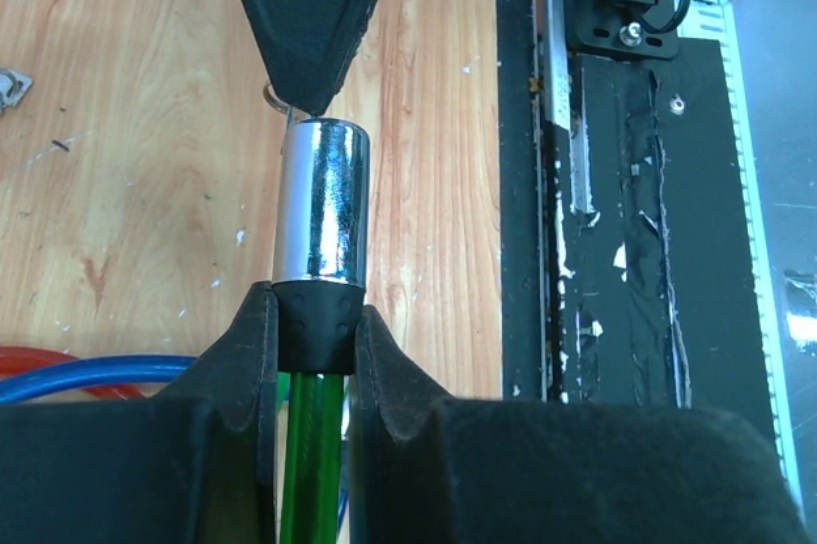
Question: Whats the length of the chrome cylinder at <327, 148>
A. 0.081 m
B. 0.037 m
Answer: B

